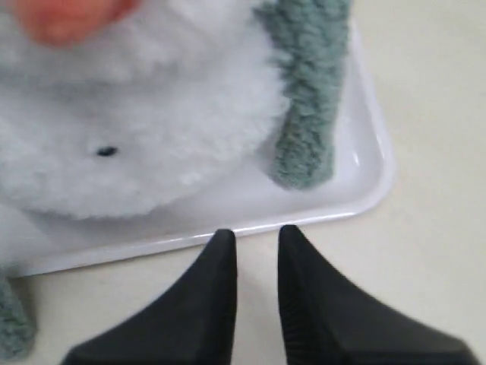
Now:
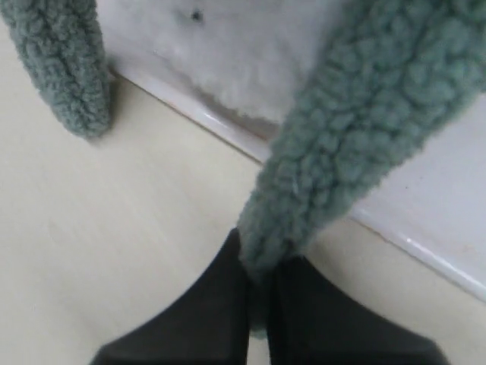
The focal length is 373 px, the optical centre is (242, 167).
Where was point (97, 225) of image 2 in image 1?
out of view
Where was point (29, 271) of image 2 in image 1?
out of view
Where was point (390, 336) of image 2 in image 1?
on the gripper
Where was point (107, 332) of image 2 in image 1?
out of view
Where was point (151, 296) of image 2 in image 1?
out of view
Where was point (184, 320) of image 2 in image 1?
on the gripper
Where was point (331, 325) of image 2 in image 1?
on the gripper
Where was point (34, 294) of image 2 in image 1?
out of view
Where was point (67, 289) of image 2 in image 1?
out of view
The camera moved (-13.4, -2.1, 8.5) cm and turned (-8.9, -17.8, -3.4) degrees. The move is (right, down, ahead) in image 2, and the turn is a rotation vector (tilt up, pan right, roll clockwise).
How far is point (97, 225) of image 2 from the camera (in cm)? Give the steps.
Same point in image 1: out of view, so can't triangulate
Depth ≈ 17.7 cm
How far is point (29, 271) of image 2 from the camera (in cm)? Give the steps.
Same point in image 1: out of view, so can't triangulate
Depth ≈ 18.0 cm
